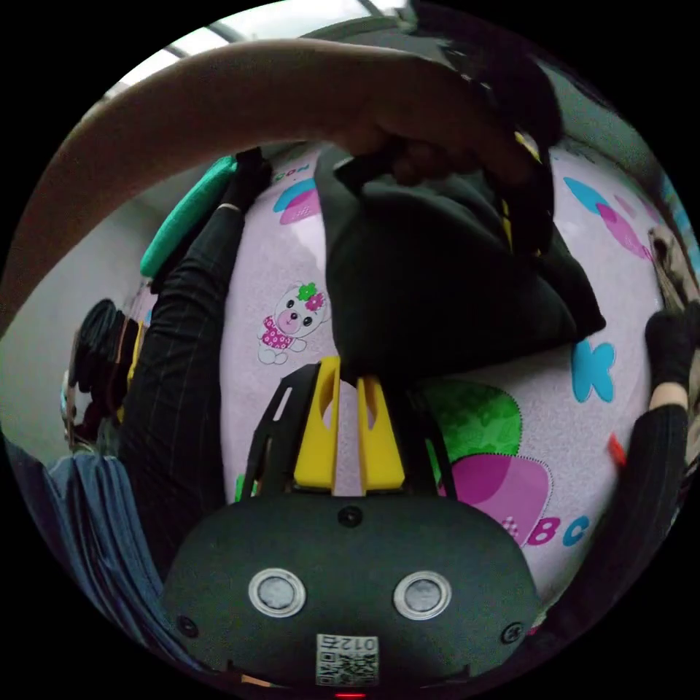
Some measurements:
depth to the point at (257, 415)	0.248 m
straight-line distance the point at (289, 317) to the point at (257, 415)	0.142 m
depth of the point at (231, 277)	0.378 m
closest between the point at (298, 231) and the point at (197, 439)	The point at (197, 439)
